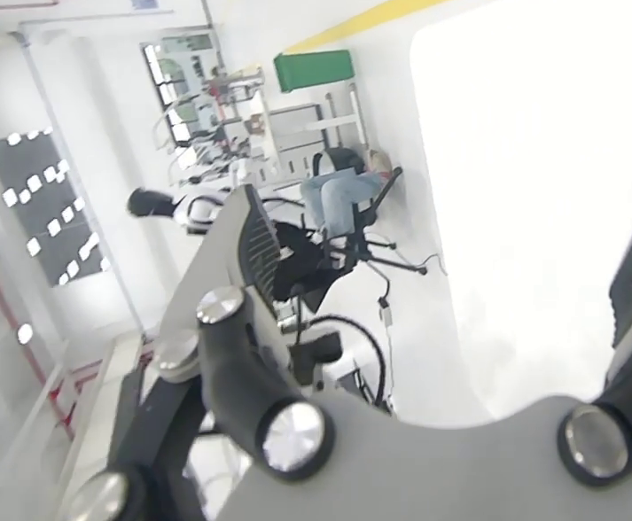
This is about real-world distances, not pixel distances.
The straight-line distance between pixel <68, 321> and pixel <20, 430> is 1.23 metres.
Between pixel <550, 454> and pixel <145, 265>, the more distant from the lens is pixel <145, 265>.
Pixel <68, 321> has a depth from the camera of 6.89 metres.
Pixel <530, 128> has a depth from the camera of 0.31 metres.
